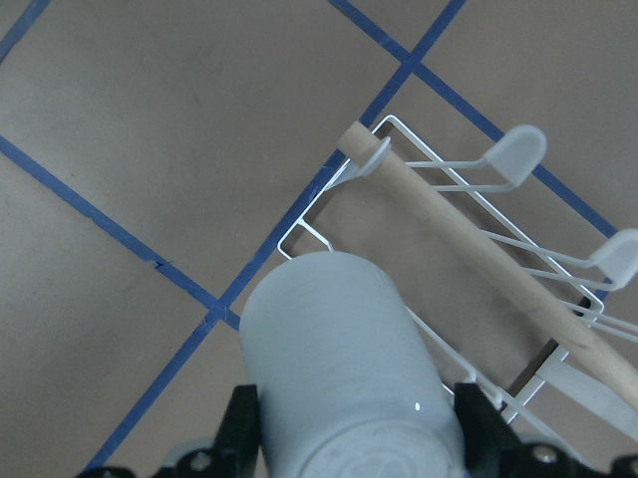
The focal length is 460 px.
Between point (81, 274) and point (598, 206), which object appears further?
point (598, 206)

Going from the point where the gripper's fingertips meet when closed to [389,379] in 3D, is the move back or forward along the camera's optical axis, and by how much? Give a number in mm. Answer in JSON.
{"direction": "back", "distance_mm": 26}

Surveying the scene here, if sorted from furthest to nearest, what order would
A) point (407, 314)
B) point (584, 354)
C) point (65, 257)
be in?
point (65, 257)
point (584, 354)
point (407, 314)

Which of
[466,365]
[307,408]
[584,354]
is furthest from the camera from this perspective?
[466,365]

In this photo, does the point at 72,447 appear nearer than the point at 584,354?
No

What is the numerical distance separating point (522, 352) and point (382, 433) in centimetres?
28.7

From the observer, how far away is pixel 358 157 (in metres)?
0.18

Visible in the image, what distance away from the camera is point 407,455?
129 mm

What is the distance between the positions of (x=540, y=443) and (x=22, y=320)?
0.36 m

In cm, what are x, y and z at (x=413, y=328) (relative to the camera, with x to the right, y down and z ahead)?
(3.3, 3.2, 16.5)

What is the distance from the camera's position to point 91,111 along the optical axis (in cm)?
34.0

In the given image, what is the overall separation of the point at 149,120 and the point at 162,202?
2.41 inches

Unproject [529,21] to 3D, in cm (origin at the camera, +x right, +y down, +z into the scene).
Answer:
(16.3, -17.0, 36.0)

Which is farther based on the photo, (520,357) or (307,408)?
(520,357)

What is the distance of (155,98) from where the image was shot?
343 millimetres

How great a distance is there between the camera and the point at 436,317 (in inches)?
14.38

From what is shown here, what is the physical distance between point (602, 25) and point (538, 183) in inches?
5.33

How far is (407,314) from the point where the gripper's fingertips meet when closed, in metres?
0.04

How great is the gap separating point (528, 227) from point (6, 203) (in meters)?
0.40

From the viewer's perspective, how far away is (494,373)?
371 millimetres

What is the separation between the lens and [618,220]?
1.222ft

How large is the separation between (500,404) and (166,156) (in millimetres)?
324

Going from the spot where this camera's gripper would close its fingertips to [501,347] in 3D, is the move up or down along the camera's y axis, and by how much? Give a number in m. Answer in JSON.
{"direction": "down", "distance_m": 0.029}

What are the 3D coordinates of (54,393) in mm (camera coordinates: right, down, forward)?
(-201, 117, 348)

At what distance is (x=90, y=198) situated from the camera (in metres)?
0.34

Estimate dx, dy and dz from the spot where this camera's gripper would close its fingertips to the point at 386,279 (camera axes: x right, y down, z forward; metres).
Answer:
(0.014, -0.041, 0.026)

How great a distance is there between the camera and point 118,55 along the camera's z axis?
1.115 ft
